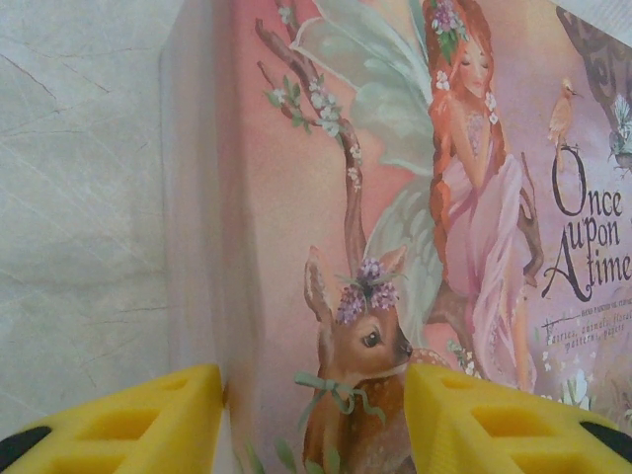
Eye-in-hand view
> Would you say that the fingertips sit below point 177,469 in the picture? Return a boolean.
false
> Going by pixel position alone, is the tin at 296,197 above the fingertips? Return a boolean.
true
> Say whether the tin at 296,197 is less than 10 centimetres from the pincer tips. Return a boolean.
true
